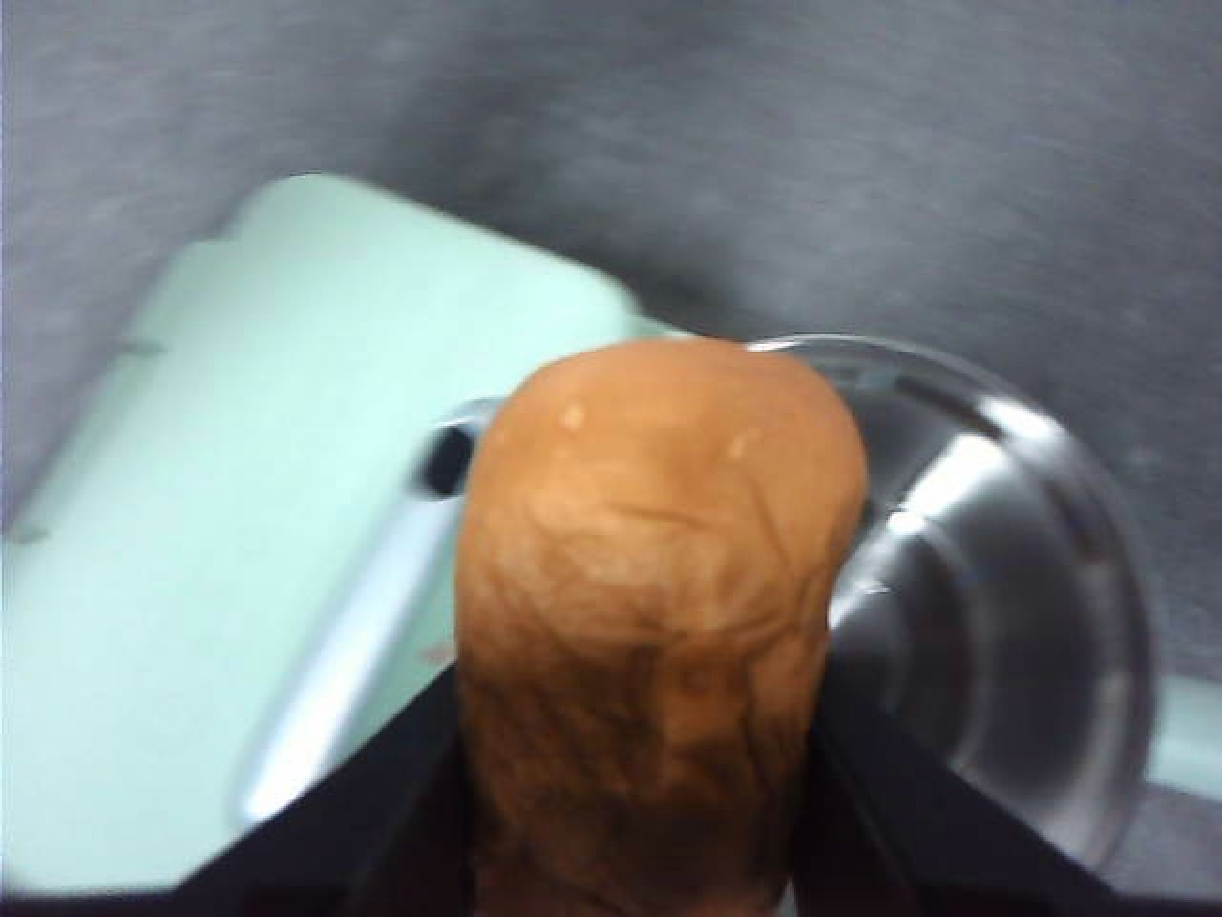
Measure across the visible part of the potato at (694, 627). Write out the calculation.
Physical size ≈ 3.6 cm
Edge pixels: (455, 627), (825, 627)
Size in the image = 825 - 455 = 370 px
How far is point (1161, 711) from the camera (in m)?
0.198
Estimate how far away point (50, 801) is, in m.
0.270
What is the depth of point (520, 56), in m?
0.439
